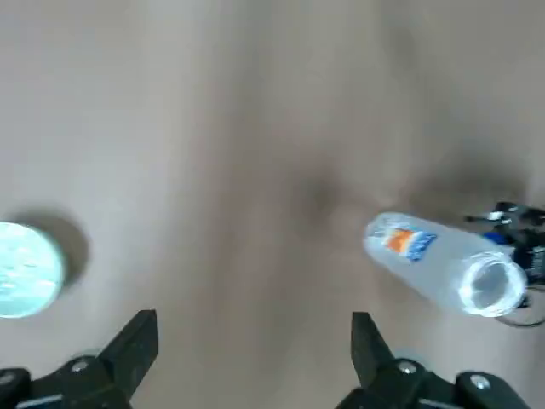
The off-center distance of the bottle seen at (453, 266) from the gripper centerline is 19.0 centimetres to the right.
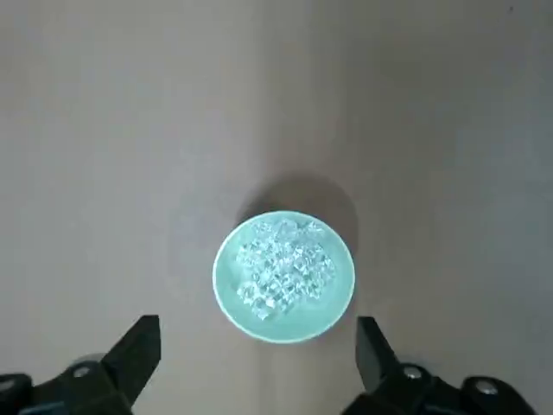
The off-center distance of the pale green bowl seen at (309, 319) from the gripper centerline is 3.8 centimetres to the right.
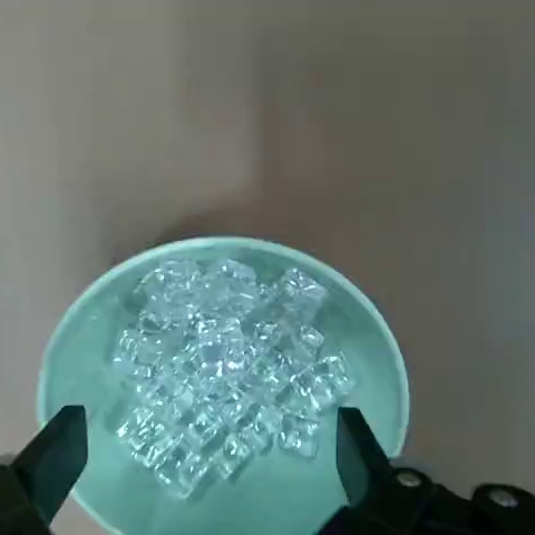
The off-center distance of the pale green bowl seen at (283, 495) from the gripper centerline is 2.8 centimetres to the right.
